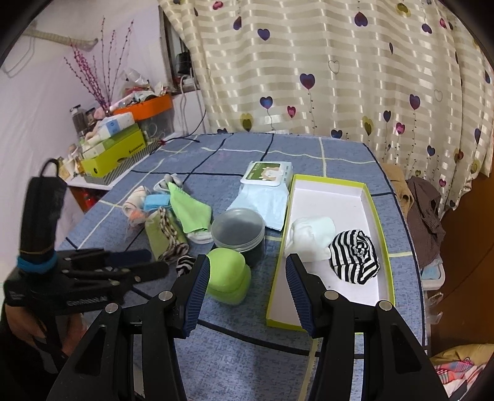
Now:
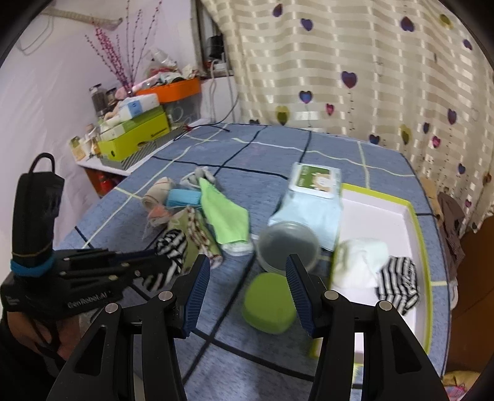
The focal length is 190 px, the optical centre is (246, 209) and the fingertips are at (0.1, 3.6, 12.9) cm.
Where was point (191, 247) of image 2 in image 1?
[162, 238]
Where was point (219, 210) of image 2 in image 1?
[184, 207]
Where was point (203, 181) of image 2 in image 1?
[171, 185]
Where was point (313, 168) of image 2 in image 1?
[265, 164]
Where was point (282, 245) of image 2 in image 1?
[232, 227]
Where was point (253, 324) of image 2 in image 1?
[215, 298]
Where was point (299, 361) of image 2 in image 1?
[258, 329]
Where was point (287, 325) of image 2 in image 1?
[243, 296]
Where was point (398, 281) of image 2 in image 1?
[350, 252]
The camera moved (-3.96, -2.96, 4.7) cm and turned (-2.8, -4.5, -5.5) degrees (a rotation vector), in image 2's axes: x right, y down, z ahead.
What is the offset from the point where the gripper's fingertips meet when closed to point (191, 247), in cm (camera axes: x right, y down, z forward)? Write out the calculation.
In image 1: (162, 238)
Lens distortion: small
Corrected for the turn = (162, 238) rotated by (2.8, 4.5, 5.5) degrees = (178, 221)
Disparity in y = 221 - 247 = -26 px
Pixels from centre = 221 - 209 = 12 px
Depth = (focal length · move down - pixels from centre · move ahead) / disparity = (190 · (-2.96) - 12 · 4.7) / (-26) = (-562.4 - 56.4) / (-26) = -618.8 / (-26) = 23.8 cm
Right of the camera ≈ -7.1 cm
Down from the camera ≈ 4.9 cm
Offset = (right, down, depth) - fingertips = (-7.1, 4.9, 23.8) - (0.1, 3.6, 12.9) = (-7.2, 1.3, 10.9) cm
Between the fingers? no
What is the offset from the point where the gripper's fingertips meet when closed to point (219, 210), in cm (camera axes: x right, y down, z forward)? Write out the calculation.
In image 1: (184, 207)
Lens distortion: too large to triangulate
Depth by eye ≈ 26.8 cm
Right of the camera = (x - centre x) · depth / focal length = (219 - 246) · 26.8 / 190 = -3.8 cm
Down from the camera = (y - centre y) · depth / focal length = (210 - 209) · 26.8 / 190 = 0.1 cm
Offset = (right, down, depth) - fingertips = (-3.8, 0.1, 26.8) - (0.1, 3.6, 12.9) = (-3.9, -3.5, 13.9) cm
Between the fingers? no
